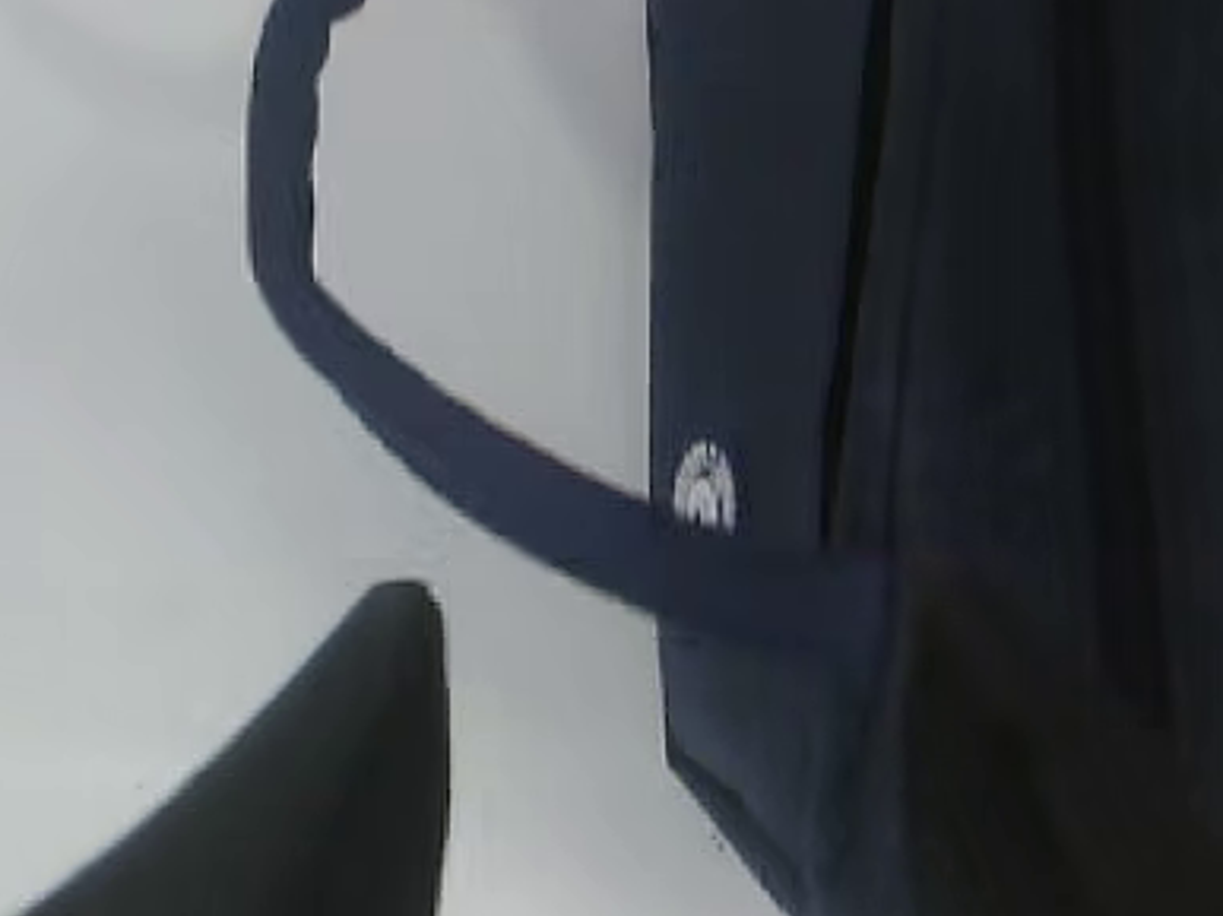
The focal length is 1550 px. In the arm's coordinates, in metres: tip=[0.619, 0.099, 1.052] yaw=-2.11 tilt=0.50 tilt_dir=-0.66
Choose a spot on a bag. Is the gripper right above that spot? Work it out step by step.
Bag: pixel (1053, 286)
Going straight down, the gripper lands at: (587, 560)
Gap right in the picture ≈ 0.064 m
Gap up in the picture ≈ 0.050 m
Picture right, in the arm's axes = (cos(yaw), sin(yaw)) = (cos(-2.11), sin(-2.11)) = (-0.513, -0.858)
Picture up, in the arm's axes = (-sin(yaw), cos(yaw)) = (0.858, -0.513)
Move = gap right × picture right + gap up × picture up = 0.064 × (-0.513, -0.858) + 0.050 × (0.858, -0.513) = (0.010, -0.081) m
Goal = tip + move = (0.619, 0.099) + (0.010, -0.081) = (0.629, 0.018) m
Length of the move = √(0.010² + (-0.081)²) = 0.082 m
Lined up (within 0.02 m)? 0.082 ≥ 0.02, so no
